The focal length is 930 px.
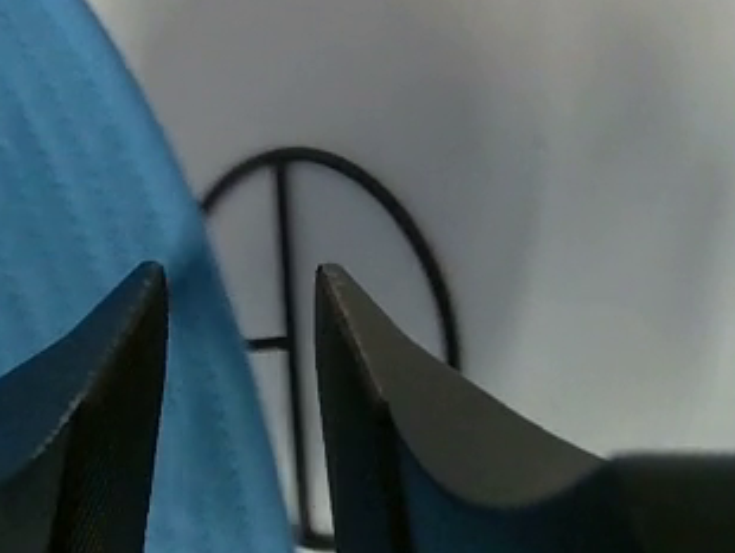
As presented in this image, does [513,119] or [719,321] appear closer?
[719,321]

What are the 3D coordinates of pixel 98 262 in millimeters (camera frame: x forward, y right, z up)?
(150, -44, 2)

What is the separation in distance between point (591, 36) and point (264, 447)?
0.156 m

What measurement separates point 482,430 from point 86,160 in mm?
92

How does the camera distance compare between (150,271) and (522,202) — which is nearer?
(150,271)

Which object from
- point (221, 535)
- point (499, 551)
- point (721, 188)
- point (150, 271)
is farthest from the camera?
point (721, 188)

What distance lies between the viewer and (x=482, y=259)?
286 mm

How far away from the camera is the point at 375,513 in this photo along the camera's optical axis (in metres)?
0.079

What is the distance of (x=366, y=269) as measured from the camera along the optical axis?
1.038 ft

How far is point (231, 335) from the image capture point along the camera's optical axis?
0.504 ft

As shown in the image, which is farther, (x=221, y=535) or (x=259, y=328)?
(x=259, y=328)

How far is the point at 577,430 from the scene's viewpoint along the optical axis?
27.1cm

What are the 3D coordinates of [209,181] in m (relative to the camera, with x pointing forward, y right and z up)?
(0.366, -0.063, 0.038)

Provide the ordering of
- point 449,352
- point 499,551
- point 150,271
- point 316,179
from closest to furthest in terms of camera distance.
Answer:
point 499,551 → point 150,271 → point 449,352 → point 316,179

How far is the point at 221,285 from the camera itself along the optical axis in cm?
15.3

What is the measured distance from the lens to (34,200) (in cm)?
15.1

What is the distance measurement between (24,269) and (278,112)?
0.197 meters

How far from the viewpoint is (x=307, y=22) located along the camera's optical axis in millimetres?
324

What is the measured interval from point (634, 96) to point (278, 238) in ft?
0.465

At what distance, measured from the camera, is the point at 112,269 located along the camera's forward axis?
5.92 inches

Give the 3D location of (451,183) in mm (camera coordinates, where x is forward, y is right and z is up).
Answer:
(291, 26, 29)

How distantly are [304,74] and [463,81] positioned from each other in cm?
6.8

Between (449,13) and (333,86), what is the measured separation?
53 millimetres
